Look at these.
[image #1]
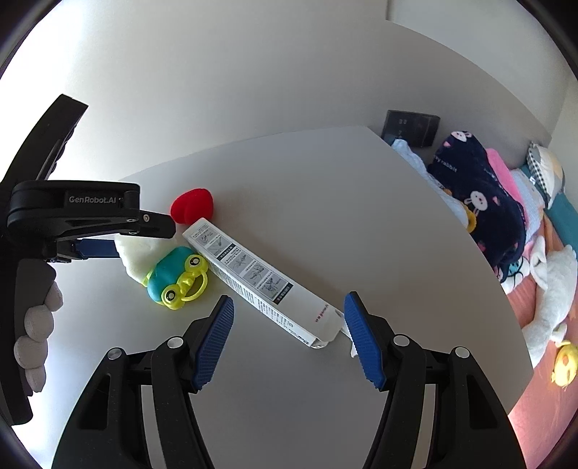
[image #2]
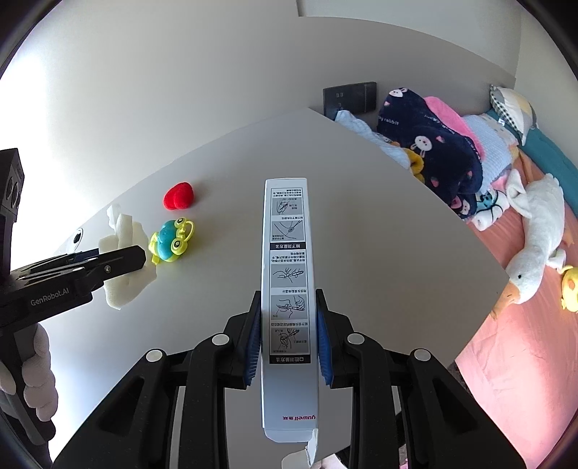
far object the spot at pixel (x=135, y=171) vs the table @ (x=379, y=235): The spot at pixel (x=135, y=171)
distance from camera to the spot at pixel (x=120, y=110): 241 mm
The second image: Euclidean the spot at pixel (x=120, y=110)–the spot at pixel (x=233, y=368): 412 mm
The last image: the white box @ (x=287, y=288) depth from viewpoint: 103 mm
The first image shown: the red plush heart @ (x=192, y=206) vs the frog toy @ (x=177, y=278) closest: The frog toy
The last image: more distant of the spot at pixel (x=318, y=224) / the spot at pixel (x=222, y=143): The spot at pixel (x=222, y=143)
